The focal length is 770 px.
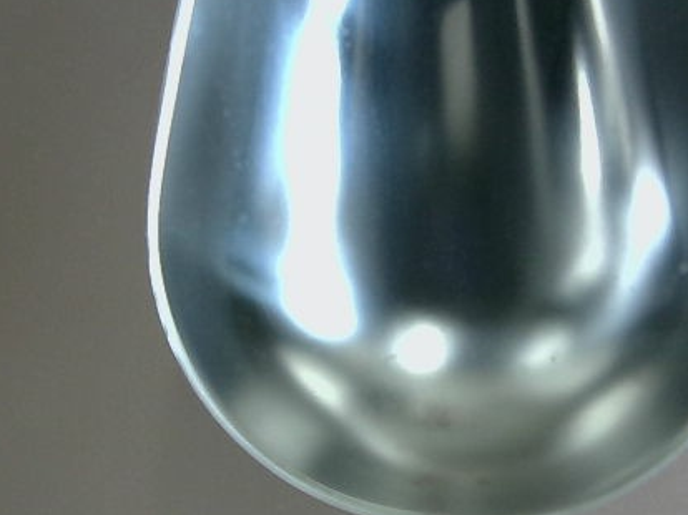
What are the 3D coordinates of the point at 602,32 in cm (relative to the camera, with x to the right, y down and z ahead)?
(6.2, -5.4, 18.3)

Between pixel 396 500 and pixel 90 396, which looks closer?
pixel 396 500

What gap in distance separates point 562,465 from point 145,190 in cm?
15.8

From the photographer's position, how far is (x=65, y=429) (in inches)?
10.00

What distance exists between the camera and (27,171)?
25.2 cm

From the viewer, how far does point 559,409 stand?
16.6cm

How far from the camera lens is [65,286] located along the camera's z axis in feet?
0.830

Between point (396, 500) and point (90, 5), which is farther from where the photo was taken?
point (90, 5)

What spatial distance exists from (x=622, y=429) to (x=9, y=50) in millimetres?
214

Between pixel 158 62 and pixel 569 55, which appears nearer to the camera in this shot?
pixel 569 55

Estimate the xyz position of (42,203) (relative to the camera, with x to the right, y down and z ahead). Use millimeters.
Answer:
(-96, -17, 253)

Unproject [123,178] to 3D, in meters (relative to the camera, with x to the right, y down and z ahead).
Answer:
(-0.070, -0.025, 0.251)

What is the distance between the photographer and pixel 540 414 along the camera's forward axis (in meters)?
0.166

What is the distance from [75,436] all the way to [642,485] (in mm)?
187

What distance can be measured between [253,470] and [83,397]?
60 mm

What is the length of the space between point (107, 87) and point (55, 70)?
1.7 centimetres

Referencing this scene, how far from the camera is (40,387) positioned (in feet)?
0.833

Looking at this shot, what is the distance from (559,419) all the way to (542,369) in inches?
0.48

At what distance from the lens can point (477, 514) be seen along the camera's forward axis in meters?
0.129

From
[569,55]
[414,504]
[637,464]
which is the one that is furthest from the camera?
[569,55]

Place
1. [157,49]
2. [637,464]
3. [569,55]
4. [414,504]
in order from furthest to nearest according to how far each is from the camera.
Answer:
1. [157,49]
2. [569,55]
3. [637,464]
4. [414,504]

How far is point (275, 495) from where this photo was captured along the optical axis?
252 millimetres

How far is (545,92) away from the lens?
18.3cm
